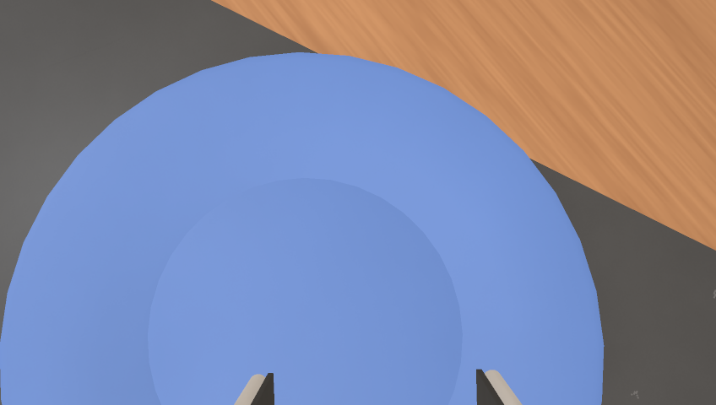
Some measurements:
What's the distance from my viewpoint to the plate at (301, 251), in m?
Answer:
Approximately 0.183 meters
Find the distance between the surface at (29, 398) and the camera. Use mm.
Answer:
Approximately 166 millimeters
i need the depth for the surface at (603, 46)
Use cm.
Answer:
Approximately 19.3 centimeters
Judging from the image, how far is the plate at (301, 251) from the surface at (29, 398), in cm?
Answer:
Approximately 13.0 centimeters
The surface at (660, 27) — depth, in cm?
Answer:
Approximately 19.3 centimeters
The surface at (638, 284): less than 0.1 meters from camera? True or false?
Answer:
False
